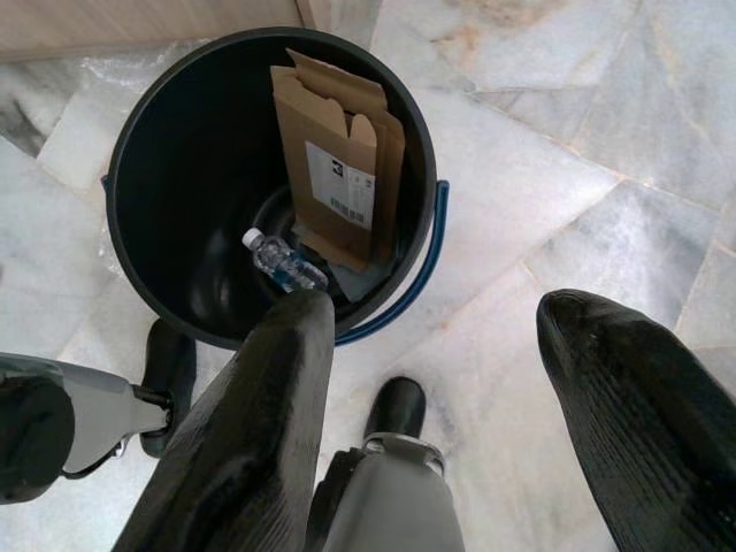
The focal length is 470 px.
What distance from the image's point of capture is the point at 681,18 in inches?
26.78

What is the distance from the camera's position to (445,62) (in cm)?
69.9

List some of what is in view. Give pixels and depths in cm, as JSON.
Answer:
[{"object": "flattened brown cardboard box", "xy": [339, 160], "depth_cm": 47.5}, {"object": "small plastic bottle", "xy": [280, 261], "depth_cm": 64.6}]

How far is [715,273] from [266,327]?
2.495 feet

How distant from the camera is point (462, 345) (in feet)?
2.137

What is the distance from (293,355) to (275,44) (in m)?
0.427

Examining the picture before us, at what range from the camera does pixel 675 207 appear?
2.151ft

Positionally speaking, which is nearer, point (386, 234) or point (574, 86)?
point (386, 234)

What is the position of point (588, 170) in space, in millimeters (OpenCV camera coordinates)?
(323, -145, 668)

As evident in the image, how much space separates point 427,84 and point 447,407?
1.562ft

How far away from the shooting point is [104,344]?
692 millimetres

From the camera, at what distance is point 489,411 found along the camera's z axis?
0.639 metres

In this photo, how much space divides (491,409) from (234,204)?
44.4cm

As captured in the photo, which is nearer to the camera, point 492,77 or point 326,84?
point 326,84

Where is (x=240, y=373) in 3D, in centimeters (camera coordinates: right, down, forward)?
(-1.8, 1.5, 6.6)

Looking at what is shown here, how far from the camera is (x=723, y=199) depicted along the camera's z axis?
65.2cm

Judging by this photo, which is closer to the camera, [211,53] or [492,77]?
[211,53]

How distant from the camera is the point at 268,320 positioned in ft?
0.263
